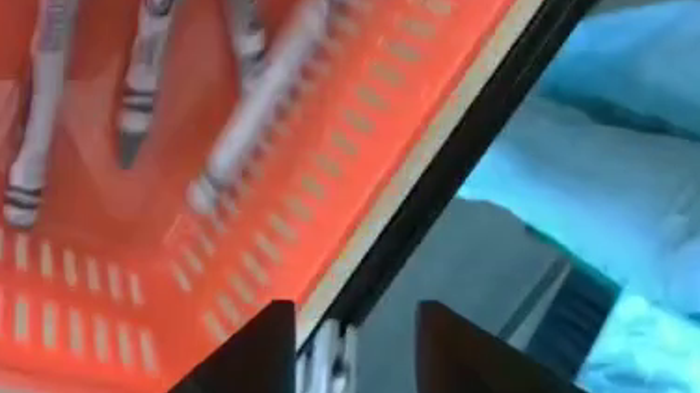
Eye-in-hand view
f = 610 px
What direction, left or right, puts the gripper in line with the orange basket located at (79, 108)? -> left
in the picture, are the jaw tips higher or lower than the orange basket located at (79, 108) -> lower
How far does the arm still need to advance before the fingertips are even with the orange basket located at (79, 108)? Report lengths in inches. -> 2.8 inches
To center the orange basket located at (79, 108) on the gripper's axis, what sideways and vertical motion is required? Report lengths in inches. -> 2.9 inches to the left and 1.1 inches up
